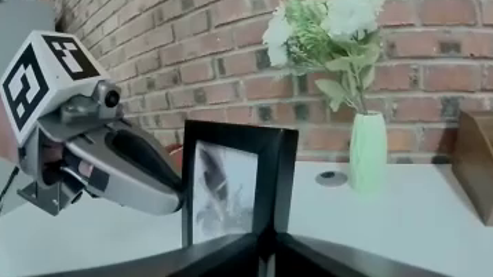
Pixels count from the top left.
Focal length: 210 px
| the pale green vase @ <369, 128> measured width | 5.2 centimeters |
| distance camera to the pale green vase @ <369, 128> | 27.2 centimeters |
